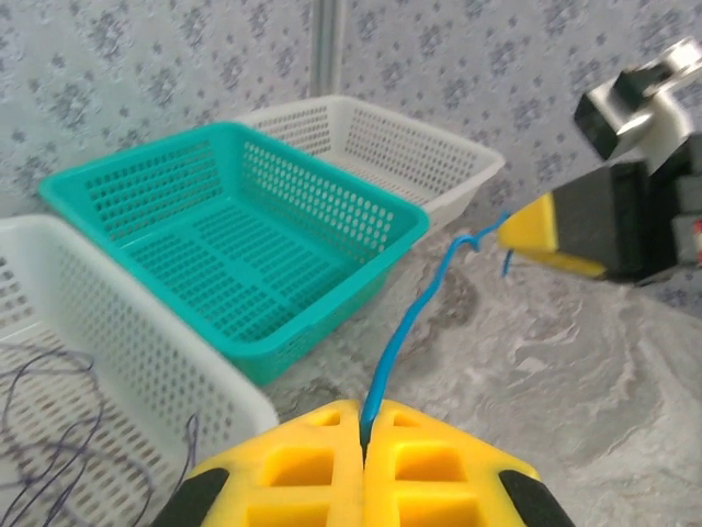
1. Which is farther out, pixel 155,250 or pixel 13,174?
Pixel 155,250
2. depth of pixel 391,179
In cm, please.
74.8 cm
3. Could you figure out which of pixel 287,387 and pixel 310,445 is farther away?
Pixel 287,387
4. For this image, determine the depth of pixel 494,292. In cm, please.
54.6 cm
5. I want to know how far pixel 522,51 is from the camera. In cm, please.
59.1 cm
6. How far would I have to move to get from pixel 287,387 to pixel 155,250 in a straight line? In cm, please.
26.1 cm
